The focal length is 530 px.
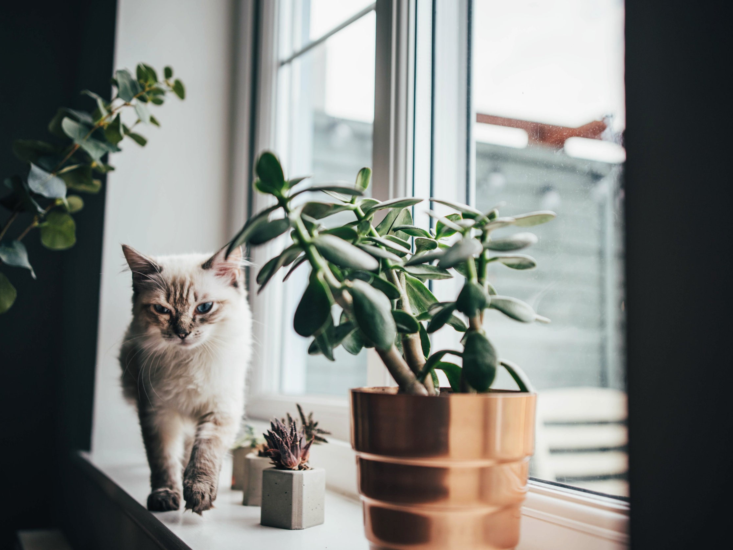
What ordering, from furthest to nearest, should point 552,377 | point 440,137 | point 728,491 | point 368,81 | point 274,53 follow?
point 274,53 → point 368,81 → point 440,137 → point 552,377 → point 728,491

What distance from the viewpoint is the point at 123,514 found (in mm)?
1020

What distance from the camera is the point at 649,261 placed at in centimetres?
41

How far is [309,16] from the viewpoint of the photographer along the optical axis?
1.43m

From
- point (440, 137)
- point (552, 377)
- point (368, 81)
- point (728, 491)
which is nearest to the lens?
point (728, 491)

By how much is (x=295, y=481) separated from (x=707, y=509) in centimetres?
52

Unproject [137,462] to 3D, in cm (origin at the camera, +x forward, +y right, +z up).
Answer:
(124, -54, -44)

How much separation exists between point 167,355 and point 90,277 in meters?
0.75

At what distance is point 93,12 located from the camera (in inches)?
64.2

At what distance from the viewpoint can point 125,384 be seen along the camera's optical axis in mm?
1030

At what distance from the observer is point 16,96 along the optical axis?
1.69m

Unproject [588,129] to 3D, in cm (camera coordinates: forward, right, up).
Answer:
(71, 30, 20)

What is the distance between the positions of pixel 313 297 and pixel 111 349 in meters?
1.05

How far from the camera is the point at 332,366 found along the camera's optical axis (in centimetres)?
269

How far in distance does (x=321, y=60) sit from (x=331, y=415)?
0.92 meters

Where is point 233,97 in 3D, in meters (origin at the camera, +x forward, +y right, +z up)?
(1.56, -0.39, 0.53)

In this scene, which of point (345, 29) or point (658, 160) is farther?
point (345, 29)

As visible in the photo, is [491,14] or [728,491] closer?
[728,491]

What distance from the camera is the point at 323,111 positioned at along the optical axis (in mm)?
1562

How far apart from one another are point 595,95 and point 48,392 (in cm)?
177

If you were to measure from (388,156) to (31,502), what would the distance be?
1601 mm

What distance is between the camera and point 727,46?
0.38 meters
